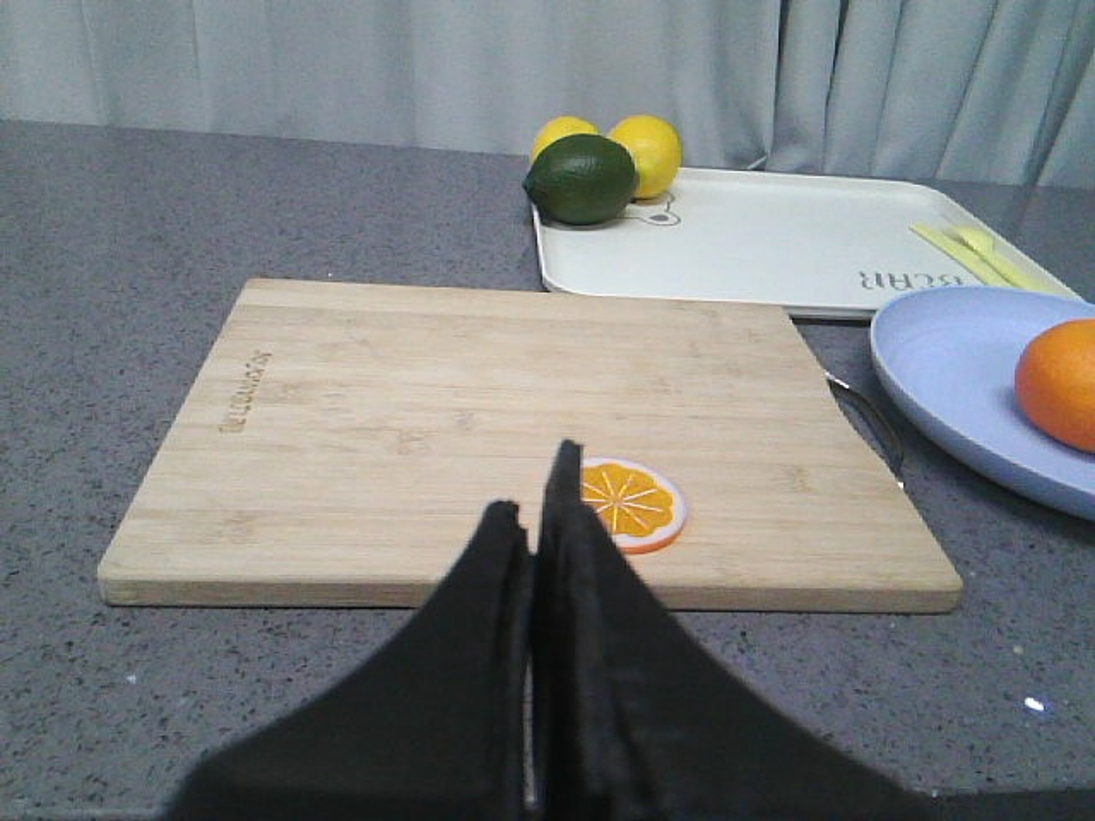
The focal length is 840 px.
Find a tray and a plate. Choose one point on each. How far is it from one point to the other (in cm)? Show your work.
Tray: at (769, 238), depth: about 66.8 cm
Plate: at (960, 387), depth: about 49.6 cm
Difference across the image: about 13.3 cm
Depth difference = 66.8 - 49.6 = 17.2 cm
Total distance = sqrt(difference across the image^2 + depth difference^2) = sqrt(13.3^2 + 17.2^2) = 21.7 cm
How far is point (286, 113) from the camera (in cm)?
77.2
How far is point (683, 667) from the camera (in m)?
0.078
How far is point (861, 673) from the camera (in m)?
0.313
